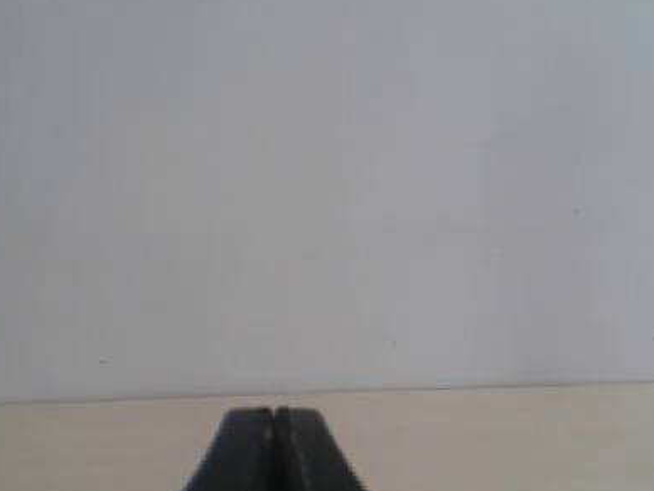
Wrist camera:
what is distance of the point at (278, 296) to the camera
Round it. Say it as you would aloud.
Sixty-nine centimetres.
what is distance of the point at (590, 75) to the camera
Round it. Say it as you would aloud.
Sixty-nine centimetres.
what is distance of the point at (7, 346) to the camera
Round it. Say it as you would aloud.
Sixty-five centimetres.
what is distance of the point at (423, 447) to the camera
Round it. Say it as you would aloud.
Sixty-four centimetres.
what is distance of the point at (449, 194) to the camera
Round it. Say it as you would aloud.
Seventy centimetres.
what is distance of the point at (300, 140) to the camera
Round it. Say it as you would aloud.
Sixty-six centimetres.
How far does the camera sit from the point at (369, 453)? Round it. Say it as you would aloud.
Sixty-three centimetres.
